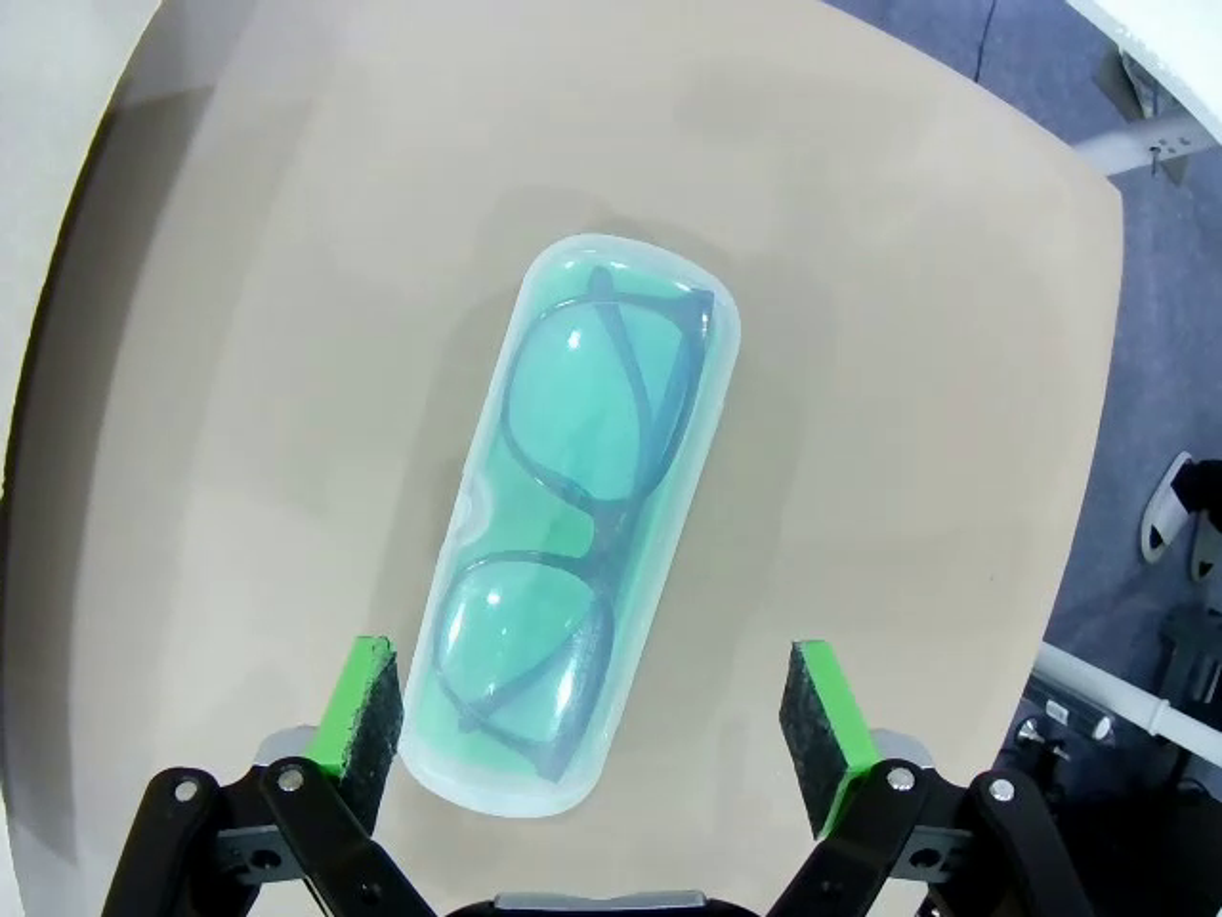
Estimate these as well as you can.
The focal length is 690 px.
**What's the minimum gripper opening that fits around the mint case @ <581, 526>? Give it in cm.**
6.6

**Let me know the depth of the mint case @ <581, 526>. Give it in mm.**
183

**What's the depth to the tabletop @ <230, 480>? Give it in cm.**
18.4

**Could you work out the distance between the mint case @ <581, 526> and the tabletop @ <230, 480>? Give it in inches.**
4.2

